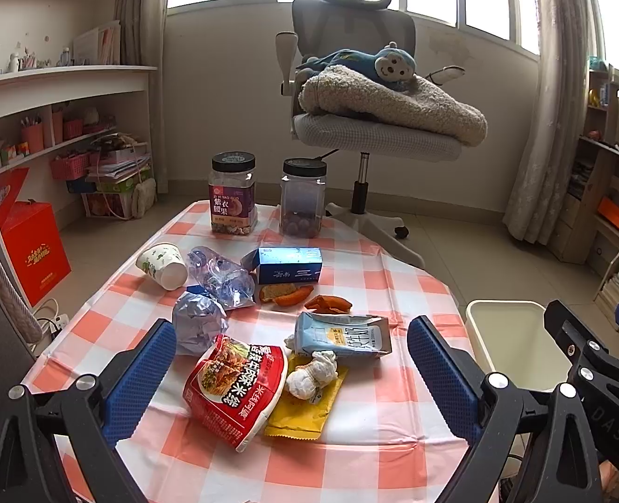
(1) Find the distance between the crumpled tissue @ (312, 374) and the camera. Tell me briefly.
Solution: Roughly 29.7 cm from the viewpoint.
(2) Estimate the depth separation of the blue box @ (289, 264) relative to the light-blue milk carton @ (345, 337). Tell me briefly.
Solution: Just about 11.5 cm.
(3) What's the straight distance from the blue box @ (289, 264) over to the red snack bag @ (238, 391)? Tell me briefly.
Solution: Best guess: 24.1 cm.
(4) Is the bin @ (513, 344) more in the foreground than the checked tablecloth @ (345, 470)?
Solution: no
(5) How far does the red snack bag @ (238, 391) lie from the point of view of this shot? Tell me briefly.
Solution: 25.5 cm.
